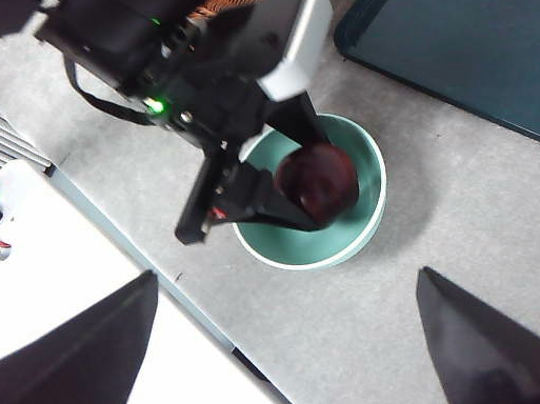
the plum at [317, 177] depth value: 31.5 cm
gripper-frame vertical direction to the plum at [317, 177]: down
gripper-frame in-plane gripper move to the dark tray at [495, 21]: 17.0 cm to the right; 4.4 cm up
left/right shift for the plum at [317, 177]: 1.9 cm to the right
